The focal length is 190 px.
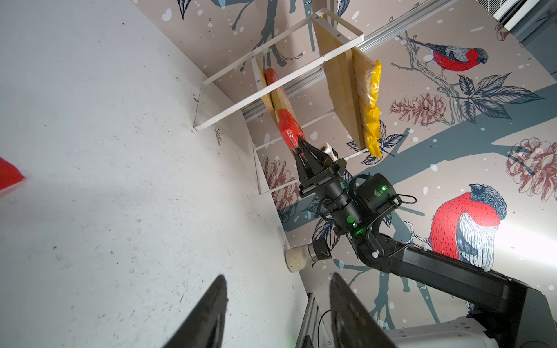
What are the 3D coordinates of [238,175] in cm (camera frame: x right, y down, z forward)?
(-10.4, 1.4, 52.1)

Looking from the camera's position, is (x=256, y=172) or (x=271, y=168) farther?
(x=271, y=168)

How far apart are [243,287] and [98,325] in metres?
0.223

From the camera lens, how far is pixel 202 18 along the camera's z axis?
0.497 m

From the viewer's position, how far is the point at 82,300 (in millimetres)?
148

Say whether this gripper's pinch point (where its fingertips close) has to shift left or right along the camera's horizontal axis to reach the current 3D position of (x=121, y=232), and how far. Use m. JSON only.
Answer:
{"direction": "left", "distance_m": 0.153}

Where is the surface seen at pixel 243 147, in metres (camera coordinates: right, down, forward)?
(-0.113, -0.069, 0.653)

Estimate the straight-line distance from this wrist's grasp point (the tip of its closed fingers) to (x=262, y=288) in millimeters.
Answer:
353

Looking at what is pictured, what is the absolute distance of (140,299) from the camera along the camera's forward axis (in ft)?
0.606

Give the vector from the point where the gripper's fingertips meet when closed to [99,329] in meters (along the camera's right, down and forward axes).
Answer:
(-0.136, 0.064, 0.056)

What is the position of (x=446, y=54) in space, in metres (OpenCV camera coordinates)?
(0.599, -0.381, 0.690)

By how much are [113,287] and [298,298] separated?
20.13 inches

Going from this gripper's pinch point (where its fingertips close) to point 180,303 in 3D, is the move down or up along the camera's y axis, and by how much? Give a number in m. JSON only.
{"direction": "down", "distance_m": 0.091}

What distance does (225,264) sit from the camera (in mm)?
325

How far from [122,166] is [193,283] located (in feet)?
0.514

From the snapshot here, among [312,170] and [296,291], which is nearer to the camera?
[312,170]

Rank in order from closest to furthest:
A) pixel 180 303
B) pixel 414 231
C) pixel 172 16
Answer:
pixel 180 303, pixel 172 16, pixel 414 231

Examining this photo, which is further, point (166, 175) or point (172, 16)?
point (172, 16)

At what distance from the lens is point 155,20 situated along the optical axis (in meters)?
0.452

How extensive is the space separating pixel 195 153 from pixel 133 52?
0.181 meters

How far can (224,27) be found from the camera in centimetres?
54.1

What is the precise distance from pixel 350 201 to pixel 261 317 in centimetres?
26.2

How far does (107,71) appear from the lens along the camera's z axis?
0.843 ft

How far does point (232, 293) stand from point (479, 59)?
3.216 feet

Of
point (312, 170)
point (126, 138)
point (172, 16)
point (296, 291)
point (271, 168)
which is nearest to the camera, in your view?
point (126, 138)

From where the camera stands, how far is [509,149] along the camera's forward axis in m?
0.595

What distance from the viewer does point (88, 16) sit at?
264mm
